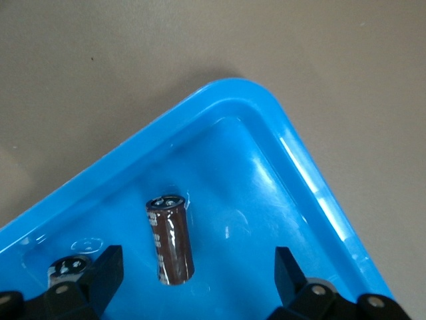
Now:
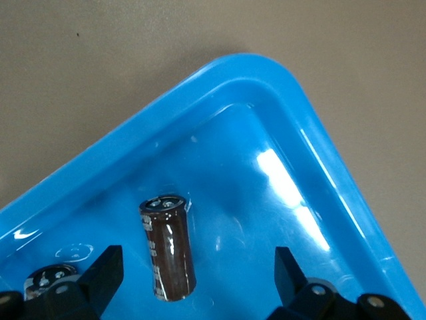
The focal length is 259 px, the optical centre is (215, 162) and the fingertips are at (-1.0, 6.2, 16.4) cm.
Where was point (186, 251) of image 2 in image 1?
[186, 242]
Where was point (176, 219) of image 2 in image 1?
[177, 215]
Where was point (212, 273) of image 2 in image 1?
[208, 261]
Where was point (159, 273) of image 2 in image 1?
[163, 261]
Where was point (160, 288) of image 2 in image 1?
[163, 274]
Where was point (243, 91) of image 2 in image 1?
[233, 108]
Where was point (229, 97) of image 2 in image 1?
[221, 112]
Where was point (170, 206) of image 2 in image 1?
[172, 204]
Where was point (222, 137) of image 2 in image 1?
[217, 145]
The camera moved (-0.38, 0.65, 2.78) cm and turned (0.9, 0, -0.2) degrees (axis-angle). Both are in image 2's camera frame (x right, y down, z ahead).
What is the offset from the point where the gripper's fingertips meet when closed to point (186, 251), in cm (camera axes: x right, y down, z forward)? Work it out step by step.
In image 1: (186, 242)
Lens distortion: small
With the camera's turn undone = (186, 242) rotated by (-0.9, 0, 0.2) degrees = (186, 246)
Disparity in y = 246 - 251 = -5 px, too small to triangulate
Depth by eye ~ 16.1 cm
Right of the camera = (x - centre x) * depth / focal length = (186 - 215) * 16.1 / 259 = -1.8 cm
Down from the camera = (y - centre y) * depth / focal length = (251 - 162) * 16.1 / 259 = 5.5 cm
Offset = (right, down, depth) - fingertips = (-1.8, 5.5, 16.1) - (-1.0, 6.2, 16.4) = (-0.8, -0.7, -0.3) cm
Would the fingertips close on that exact spot? yes
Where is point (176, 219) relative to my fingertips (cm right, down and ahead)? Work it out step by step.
In image 1: (177, 215)
Lens distortion: small
With the camera's turn undone = (177, 215) rotated by (-0.9, 0, 0.2) degrees = (177, 219)
Disparity in x = 177 - 176 = 1 px, too small to triangulate
Depth by eye ~ 15.2 cm
Right of the camera = (x - centre x) * depth / focal length = (176 - 215) * 15.2 / 259 = -2.3 cm
Down from the camera = (y - centre y) * depth / focal length = (219 - 162) * 15.2 / 259 = 3.3 cm
Offset = (right, down, depth) - fingertips = (-2.3, 3.3, 15.2) - (-1.0, 6.2, 16.4) = (-1.3, -2.9, -1.2) cm
Would the fingertips close on that exact spot? no
